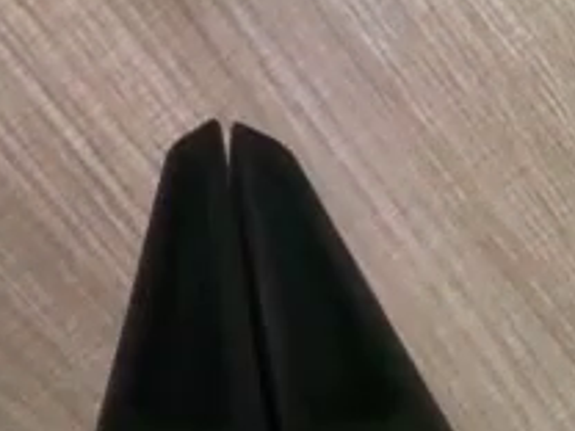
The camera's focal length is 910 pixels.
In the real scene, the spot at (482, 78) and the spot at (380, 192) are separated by 3 cm, point to point.
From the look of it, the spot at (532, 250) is 23 cm from the camera.
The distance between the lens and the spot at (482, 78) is 22 cm.
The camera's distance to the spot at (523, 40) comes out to 21 cm.
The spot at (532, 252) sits 23 cm from the camera.
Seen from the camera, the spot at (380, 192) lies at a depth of 22 cm.
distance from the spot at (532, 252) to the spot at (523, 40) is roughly 5 cm
